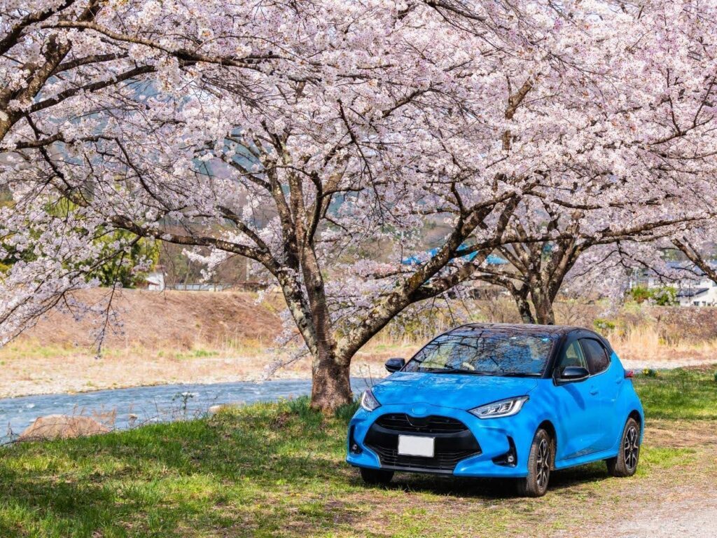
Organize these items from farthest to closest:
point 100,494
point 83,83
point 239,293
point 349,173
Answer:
point 239,293 → point 349,173 → point 83,83 → point 100,494

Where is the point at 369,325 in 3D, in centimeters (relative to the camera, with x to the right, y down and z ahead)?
(15, 79, 1302)

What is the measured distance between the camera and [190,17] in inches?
321

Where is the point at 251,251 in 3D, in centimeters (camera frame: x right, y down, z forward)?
(-160, -26, 1384)

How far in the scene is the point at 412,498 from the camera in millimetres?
8312

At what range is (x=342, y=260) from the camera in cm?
1928

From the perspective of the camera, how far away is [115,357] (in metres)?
34.7

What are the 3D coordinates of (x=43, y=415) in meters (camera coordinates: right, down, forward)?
(-7.02, 3.26, 20.73)

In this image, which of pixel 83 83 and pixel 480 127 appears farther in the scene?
pixel 480 127

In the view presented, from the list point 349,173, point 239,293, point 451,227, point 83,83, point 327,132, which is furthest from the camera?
point 239,293

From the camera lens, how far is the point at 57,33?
757 centimetres

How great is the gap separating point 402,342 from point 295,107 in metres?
31.7

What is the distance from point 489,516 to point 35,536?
11.5 ft

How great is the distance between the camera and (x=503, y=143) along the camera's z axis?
1327 centimetres

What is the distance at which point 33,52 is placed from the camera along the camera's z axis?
780 centimetres

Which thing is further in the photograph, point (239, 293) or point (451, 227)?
point (239, 293)

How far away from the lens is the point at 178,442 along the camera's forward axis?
10688mm

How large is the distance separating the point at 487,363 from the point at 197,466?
309 cm

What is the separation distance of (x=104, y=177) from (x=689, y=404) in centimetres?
1143

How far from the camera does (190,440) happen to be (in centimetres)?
1098

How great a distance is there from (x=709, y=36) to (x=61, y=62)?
382 inches

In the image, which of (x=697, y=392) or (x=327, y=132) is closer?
(x=327, y=132)

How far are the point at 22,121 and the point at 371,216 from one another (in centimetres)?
523
